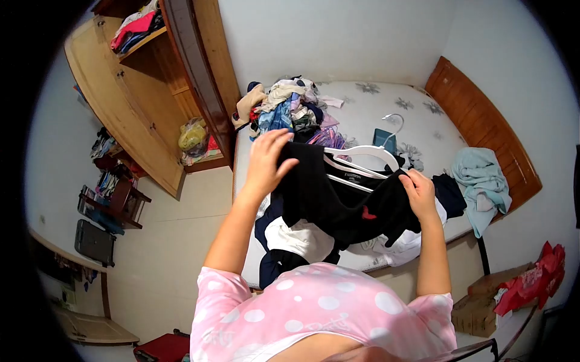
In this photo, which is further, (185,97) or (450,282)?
(185,97)

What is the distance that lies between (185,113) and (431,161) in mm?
2491

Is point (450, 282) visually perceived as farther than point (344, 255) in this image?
No

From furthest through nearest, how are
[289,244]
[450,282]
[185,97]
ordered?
[185,97] > [289,244] > [450,282]

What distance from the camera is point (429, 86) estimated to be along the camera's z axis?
1.698 meters

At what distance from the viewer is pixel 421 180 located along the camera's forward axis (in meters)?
0.326

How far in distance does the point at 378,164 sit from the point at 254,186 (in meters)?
1.076

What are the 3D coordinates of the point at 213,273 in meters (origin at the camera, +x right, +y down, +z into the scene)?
(-0.197, 0.182, 0.323)

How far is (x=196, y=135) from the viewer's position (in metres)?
1.575

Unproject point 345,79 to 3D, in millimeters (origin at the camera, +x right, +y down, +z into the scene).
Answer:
(423, -1186, 1769)

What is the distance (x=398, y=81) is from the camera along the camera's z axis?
5.934ft

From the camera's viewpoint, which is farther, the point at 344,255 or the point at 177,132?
the point at 177,132

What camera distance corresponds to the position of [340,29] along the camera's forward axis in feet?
4.300

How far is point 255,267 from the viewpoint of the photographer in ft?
2.987

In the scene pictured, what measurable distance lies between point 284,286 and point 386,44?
2.276m

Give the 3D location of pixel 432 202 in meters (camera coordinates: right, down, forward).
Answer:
(0.267, 0.034, 0.326)

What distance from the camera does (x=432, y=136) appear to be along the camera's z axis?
55.77 inches

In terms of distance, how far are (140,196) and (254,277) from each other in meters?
2.200

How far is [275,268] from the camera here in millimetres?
883

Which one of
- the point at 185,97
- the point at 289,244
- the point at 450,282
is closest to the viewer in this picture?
the point at 450,282

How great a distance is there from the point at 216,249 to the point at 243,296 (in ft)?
0.391

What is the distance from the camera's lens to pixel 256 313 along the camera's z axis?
23.8 cm

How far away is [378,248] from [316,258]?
0.360 metres
